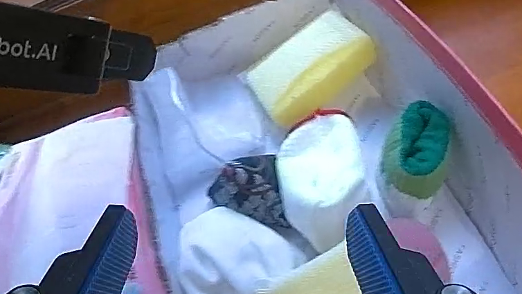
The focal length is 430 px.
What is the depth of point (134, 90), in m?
0.28
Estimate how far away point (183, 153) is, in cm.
27.8
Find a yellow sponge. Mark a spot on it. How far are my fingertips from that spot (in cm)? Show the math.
Where the fingertips would meet: at (249, 219), depth ≈ 12.9 cm
Yellow sponge: at (306, 73), depth ≈ 28.2 cm
Forward = object depth - fingertip depth = 28.2 - 12.9 = 15.3 cm
Right of the fingertips ≈ 3.9 cm
Down from the fingertips ≈ -5.6 cm
Straight-line distance = √(forward² + right² + down²) = √(15.3² + 3.9² + (-5.6)²) = 16.8 cm
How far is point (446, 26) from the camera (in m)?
0.34
